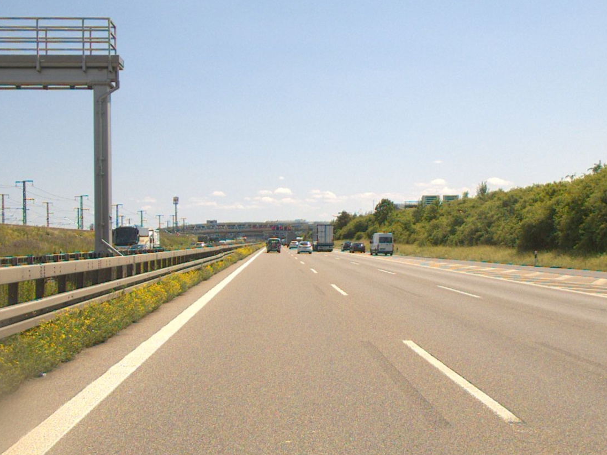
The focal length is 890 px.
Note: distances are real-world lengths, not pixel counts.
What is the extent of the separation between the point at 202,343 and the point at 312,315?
5065 mm

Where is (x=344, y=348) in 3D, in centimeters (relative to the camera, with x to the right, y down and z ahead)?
(57, 160, 1242)

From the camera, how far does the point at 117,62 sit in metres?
24.4

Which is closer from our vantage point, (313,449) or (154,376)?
(313,449)

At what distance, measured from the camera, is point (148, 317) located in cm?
1710

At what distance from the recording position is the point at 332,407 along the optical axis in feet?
26.4

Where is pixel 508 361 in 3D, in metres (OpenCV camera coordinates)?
(2.59, 1.62, 11.28)

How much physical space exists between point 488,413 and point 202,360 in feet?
14.3

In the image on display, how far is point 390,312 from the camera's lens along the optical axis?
18654 millimetres

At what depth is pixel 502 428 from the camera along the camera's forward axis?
719 cm

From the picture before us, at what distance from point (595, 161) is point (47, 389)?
75.1m

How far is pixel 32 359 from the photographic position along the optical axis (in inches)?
380

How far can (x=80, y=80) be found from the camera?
80.2 feet

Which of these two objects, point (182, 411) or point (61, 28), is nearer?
point (182, 411)

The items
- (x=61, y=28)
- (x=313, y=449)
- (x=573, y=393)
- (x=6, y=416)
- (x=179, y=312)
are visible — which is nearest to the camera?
(x=313, y=449)

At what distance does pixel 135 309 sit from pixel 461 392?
8587 millimetres

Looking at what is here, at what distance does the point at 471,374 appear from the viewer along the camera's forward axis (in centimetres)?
1010

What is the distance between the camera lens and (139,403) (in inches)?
324

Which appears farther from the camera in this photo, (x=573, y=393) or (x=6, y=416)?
(x=573, y=393)

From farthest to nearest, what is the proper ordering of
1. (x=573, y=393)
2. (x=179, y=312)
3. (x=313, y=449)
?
(x=179, y=312), (x=573, y=393), (x=313, y=449)

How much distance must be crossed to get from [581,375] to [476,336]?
401 centimetres

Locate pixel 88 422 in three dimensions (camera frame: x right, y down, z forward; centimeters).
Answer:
(-178, 153, 733)

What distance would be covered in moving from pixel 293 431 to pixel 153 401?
184cm
